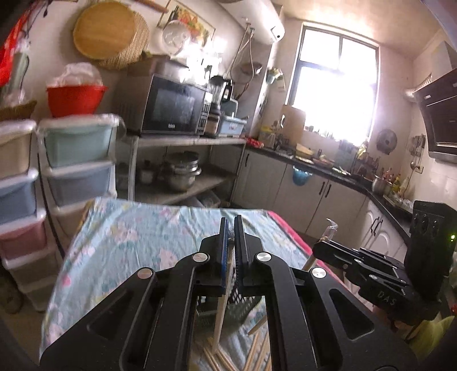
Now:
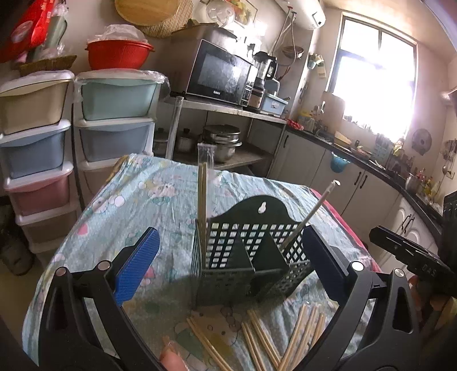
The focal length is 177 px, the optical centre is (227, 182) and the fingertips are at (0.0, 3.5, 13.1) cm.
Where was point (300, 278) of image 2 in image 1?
[252, 306]
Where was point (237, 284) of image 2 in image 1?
[196, 317]
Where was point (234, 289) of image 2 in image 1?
[194, 321]
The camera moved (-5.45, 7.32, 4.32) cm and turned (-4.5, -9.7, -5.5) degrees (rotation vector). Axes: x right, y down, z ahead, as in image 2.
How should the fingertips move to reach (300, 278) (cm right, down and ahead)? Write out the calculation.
Same point in image 1: (252, 306)
Lens distortion: too large to triangulate
Depth by eye ≈ 23.1 cm
Right of the camera ≈ 11.5 cm
Down from the camera ≈ 15.3 cm
Offset = (right, down, depth) − fingertips = (11.5, 15.3, 23.1) − (0.0, 3.5, 13.1) = (11.5, 11.8, 10.0) cm
Between the fingers? no
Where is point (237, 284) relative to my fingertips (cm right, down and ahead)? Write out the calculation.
Same point in image 1: (196, 317)
Lens distortion: too large to triangulate
Depth by eye ≈ 19.1 cm
Right of the camera ≈ 1.1 cm
Down from the camera ≈ 12.6 cm
Offset = (right, down, depth) − fingertips = (1.1, 12.6, 19.1) − (0.0, 3.5, 13.1) = (1.1, 9.1, 6.0) cm
Between the fingers? no
